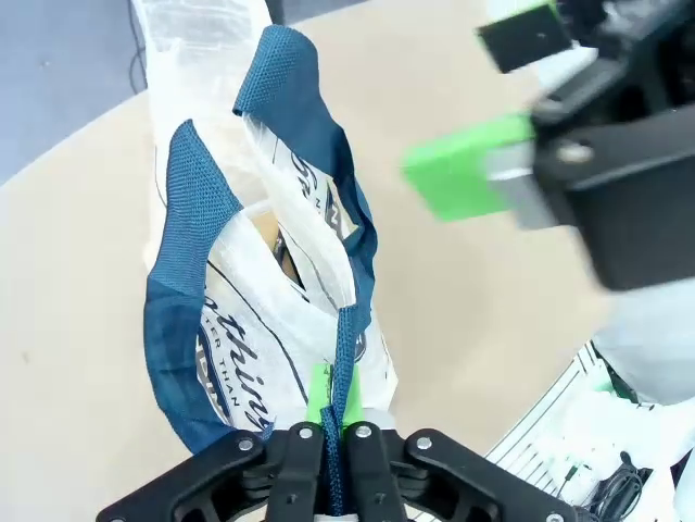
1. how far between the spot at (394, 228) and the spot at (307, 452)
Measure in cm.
Around 38.5 cm.
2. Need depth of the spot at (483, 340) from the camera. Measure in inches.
Around 18.8 in.
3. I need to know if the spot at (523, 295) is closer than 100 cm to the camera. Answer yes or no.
Yes.
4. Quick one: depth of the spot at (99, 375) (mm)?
Around 345 mm.
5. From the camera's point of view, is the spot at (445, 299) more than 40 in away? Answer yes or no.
No.
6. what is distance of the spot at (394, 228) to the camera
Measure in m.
Around 0.457 m.
